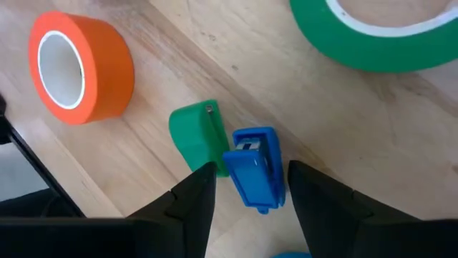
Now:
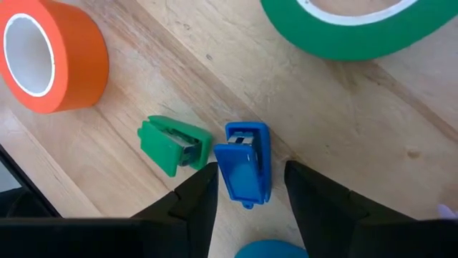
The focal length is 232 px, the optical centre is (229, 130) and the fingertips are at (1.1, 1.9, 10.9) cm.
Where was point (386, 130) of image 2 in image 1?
[427, 143]
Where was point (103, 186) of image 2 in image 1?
[128, 192]
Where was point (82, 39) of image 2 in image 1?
[110, 52]
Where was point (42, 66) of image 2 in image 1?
[73, 80]
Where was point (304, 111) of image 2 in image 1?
[335, 122]
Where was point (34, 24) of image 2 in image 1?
[65, 40]
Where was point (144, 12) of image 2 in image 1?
[170, 24]
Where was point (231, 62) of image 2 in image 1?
[257, 73]
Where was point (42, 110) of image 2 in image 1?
[73, 121]
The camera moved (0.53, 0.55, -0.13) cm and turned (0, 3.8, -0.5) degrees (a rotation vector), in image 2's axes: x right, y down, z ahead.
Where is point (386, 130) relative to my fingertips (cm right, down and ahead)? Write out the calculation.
Same point in image 1: (427, 143)
Lens distortion: small
With the camera's turn undone = (427, 143) rotated by (0, -3.8, 0.5) degrees = (402, 144)
Parallax in x = 402 - 386 = 16 px
Pixels from centre = 402 - 229 = 173 px
Depth = (focal length × move right - pixels from centre × move ahead) / parallax = (232 × 0.53 - 173 × (-0.13)) / 16 = (122.96 - (-22.49)) / 16 = 145.45 / 16 = 9.1 cm
Right of the camera = (x - centre x) × depth / focal length = (386 - 229) × 9.1 / 232 = 6.2 cm
Down from the camera = (y - centre y) × depth / focal length = (130 - 130) × 9.1 / 232 = 0.0 cm
From the fingertips = (right, down, depth) - fingertips = (6.2, 0.0, 9.1) - (1.1, 1.9, 10.9) = (5.1, -1.9, -1.8) cm
Would the fingertips close on that exact spot? no
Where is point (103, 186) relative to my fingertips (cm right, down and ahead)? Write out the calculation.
Same point in image 1: (128, 192)
Lens distortion: small
With the camera's turn undone = (128, 192) rotated by (0, -3.8, 0.5) degrees = (109, 193)
Parallax in y = 193 - 186 = 7 px, too small to triangulate
Depth ≈ 16.6 cm
Right of the camera = (x - centre x) × depth / focal length = (103 - 229) × 16.6 / 232 = -9.0 cm
Down from the camera = (y - centre y) × depth / focal length = (186 - 130) × 16.6 / 232 = 4.0 cm
From the fingertips = (right, down, depth) - fingertips = (-9.0, 4.0, 16.6) - (1.1, 1.9, 10.9) = (-10.1, 2.1, 5.7) cm
Would the fingertips close on that exact spot? no
